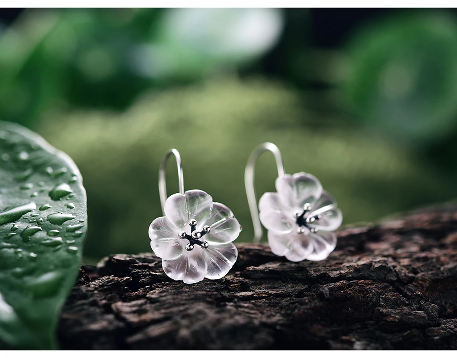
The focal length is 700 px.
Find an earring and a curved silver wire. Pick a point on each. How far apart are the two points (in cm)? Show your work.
Earring: at (193, 232), depth: about 12.1 cm
Curved silver wire: at (251, 183), depth: about 15.7 cm
Difference across the image: about 1.4 cm
Depth difference = 15.7 - 12.1 = 3.6 cm
Total distance = sqrt(difference across the image^2 + depth difference^2) = sqrt(1.4^2 + 3.6^2) = 3.9 cm
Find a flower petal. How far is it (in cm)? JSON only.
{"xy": [188, 208], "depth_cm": 12.2}
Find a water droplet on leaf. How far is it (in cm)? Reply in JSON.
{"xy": [59, 218], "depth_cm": 11.6}
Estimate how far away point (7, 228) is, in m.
0.115
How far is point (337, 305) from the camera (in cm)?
11.8
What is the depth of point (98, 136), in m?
0.211
